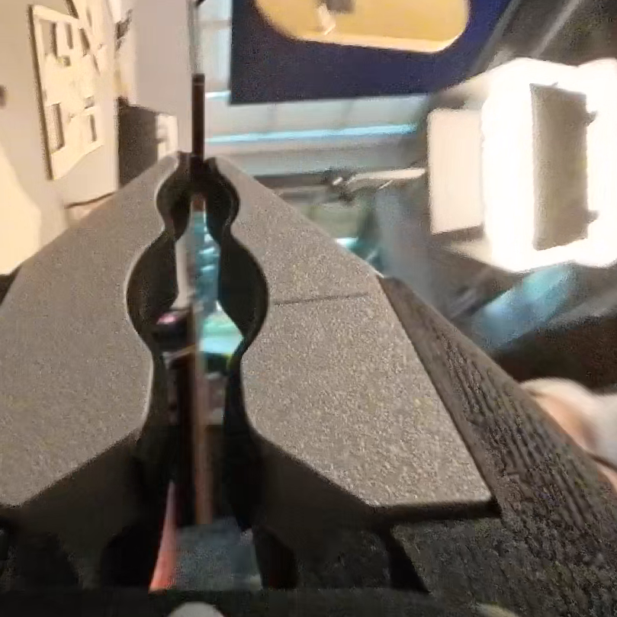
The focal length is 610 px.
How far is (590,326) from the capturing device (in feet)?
14.402

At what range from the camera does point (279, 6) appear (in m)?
0.554

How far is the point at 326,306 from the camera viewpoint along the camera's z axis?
9.3cm

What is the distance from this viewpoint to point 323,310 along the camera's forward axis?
0.302 feet

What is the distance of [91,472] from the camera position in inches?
2.68

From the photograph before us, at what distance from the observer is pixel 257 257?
0.330 ft
